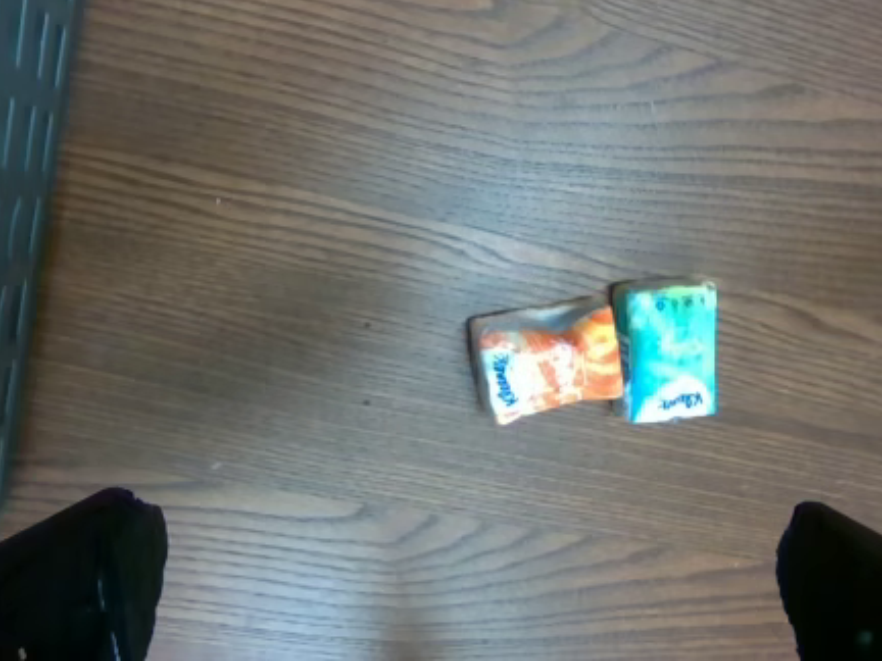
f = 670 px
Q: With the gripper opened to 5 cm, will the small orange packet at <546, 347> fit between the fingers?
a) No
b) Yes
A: a
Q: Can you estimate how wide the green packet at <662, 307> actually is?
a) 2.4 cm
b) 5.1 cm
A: b
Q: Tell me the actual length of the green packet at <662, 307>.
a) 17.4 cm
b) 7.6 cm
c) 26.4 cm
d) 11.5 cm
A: b
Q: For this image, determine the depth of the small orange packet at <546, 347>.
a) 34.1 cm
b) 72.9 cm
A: a
